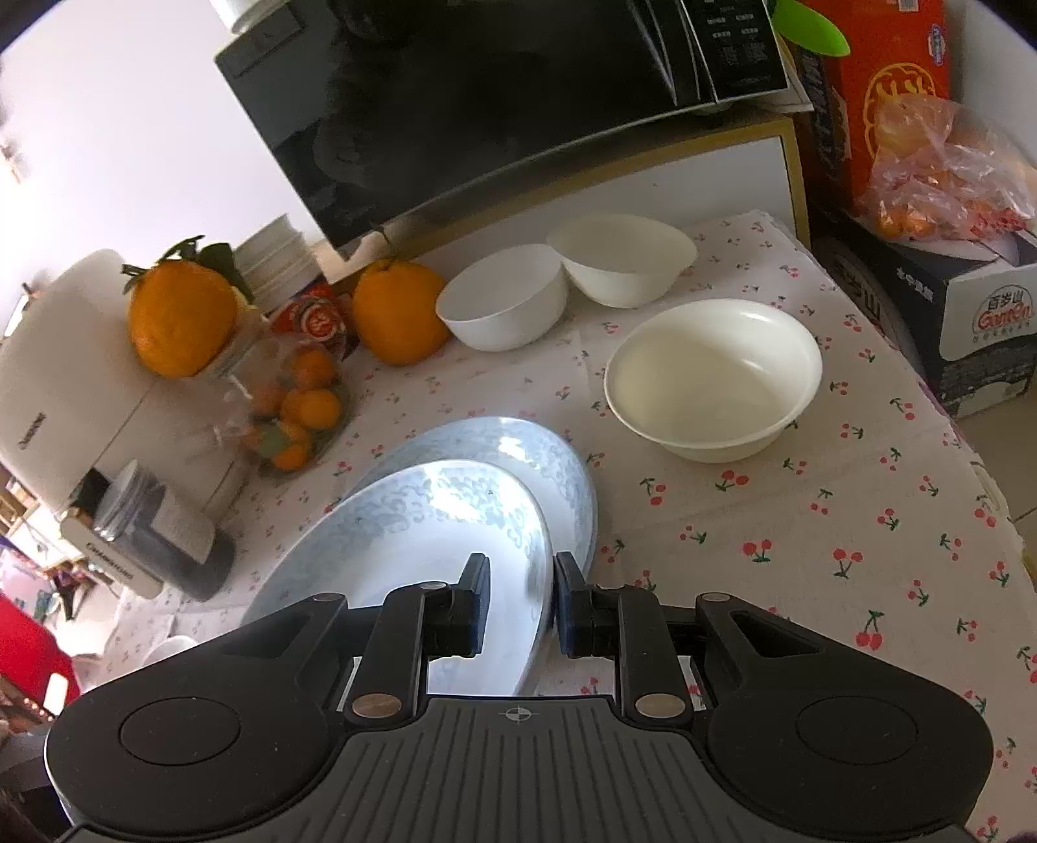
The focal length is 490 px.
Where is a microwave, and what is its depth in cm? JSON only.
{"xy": [383, 106], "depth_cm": 31.2}
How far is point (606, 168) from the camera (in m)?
0.394
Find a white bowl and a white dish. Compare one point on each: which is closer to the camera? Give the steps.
White bowl: pixel (711, 379), depth ≈ 27.5 cm
White dish: pixel (491, 320), depth ≈ 34.0 cm
Comparison: 27.5 < 34.0
Closer to the camera: white bowl
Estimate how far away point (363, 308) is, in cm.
39.7
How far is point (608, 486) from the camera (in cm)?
26.1
